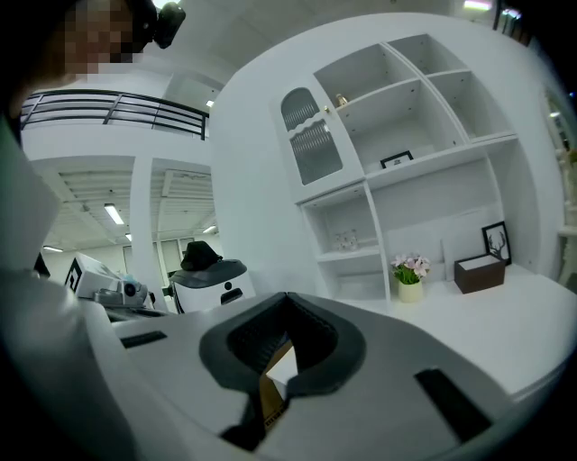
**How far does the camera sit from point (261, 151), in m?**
1.059 meters.

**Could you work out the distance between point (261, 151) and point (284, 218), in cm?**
62.8 centimeters.

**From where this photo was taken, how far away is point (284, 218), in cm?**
95.8 centimeters.

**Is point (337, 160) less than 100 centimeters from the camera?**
Yes.

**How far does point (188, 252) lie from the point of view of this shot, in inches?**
28.9 inches.

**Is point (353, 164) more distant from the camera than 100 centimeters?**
No.

